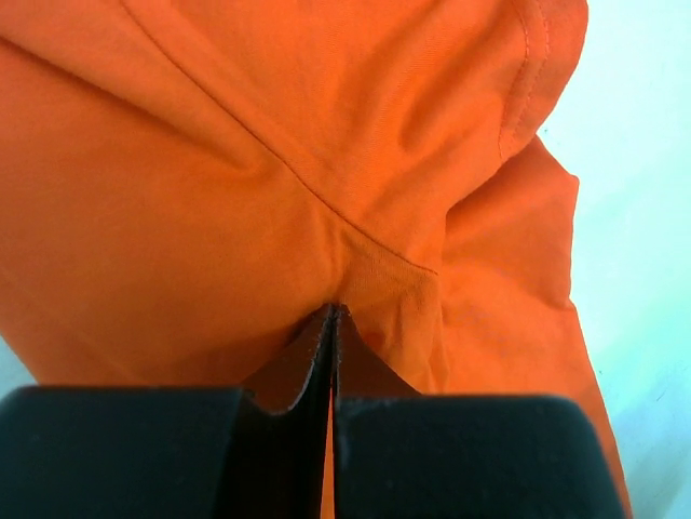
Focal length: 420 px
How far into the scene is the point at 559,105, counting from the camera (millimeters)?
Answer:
About 199 millimeters
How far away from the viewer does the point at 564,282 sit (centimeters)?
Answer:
About 19.3 centimeters
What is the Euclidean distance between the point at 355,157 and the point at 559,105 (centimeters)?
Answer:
About 12.2 centimeters
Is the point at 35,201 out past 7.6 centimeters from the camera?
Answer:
Yep
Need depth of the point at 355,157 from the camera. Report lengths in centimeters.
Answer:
About 13.9 centimeters
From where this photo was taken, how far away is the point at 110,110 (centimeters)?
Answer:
About 11.0 centimeters
